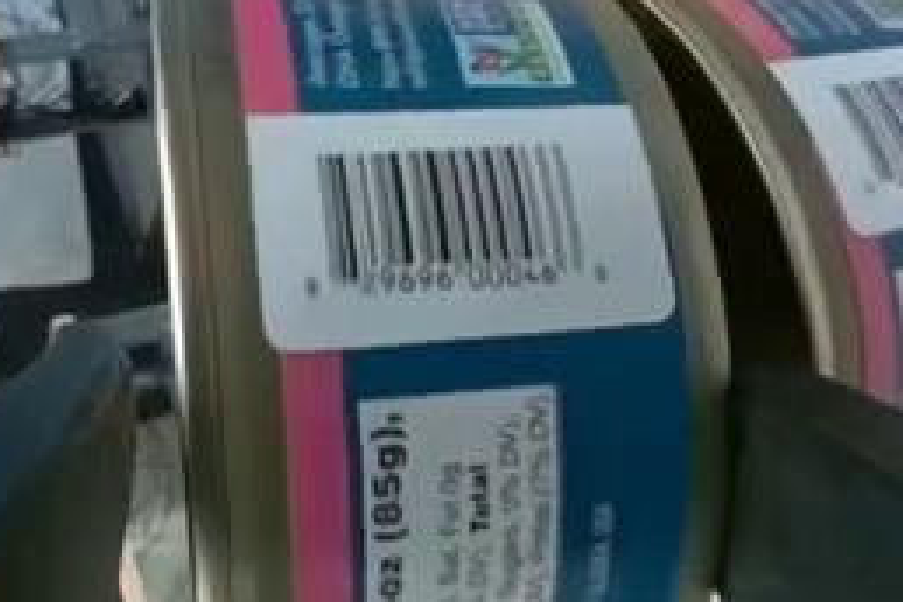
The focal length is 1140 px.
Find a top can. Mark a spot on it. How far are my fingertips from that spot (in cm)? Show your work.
Where the fingertips would meet: at (402, 387), depth ≈ 11.0 cm
Top can: at (432, 355), depth ≈ 8.6 cm
Forward = object depth - fingertip depth = 8.6 - 11.0 = -2.4 cm
Right of the fingertips ≈ 0.0 cm
Down from the fingertips ≈ -0.6 cm
Total distance = sqrt(forward^2 + right^2 + down^2) = sqrt((-2.4)^2 + 0.0^2 + (-0.6)^2) = 2.5 cm
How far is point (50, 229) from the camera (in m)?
3.582
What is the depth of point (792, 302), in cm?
10.0
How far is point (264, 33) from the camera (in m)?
0.096
